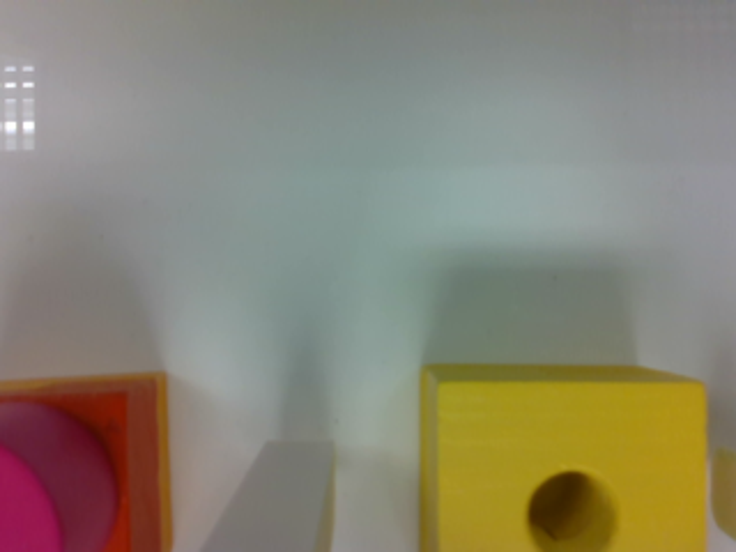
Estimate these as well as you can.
The depth at the spot at pixel [279, 187] is 16.1cm.
The spot at pixel [320, 355] appears at a camera distance of 16.0cm.
When the spot at pixel [516, 357] and the spot at pixel [656, 422] are compared by distance to the camera, the closer is the spot at pixel [656, 422].
The estimated depth of the spot at pixel [463, 359] from the camera is 16.0cm.
In this image, the depth of the spot at pixel [226, 42] is roughly 16.1cm.
The spot at pixel [463, 359] lies at a distance from the spot at pixel [279, 187] of about 5.7cm.
Going straight from the spot at pixel [320, 355] to the spot at pixel [516, 357] covers 4.4cm.
The distance from the camera to the spot at pixel [412, 497] comes out to 15.9cm.
